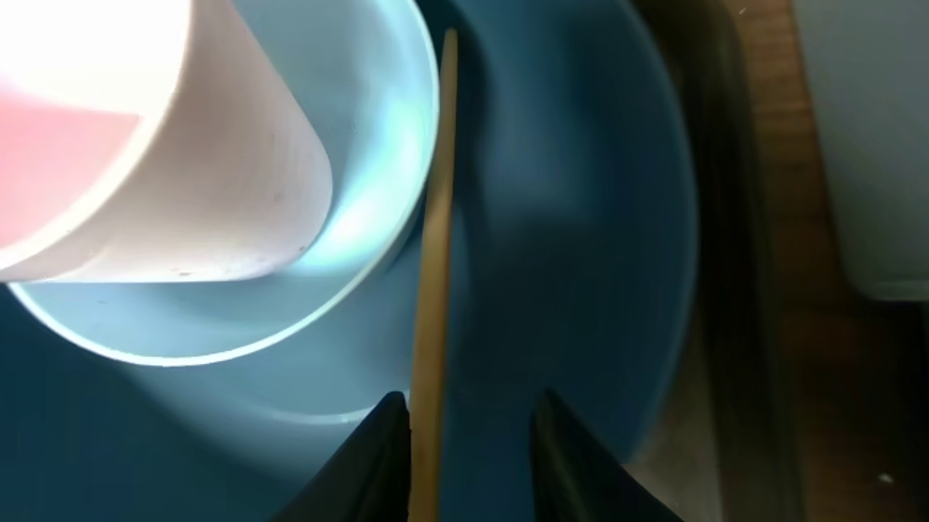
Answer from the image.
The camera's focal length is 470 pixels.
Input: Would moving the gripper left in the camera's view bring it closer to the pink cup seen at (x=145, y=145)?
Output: yes
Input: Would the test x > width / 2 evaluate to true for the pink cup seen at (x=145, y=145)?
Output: no
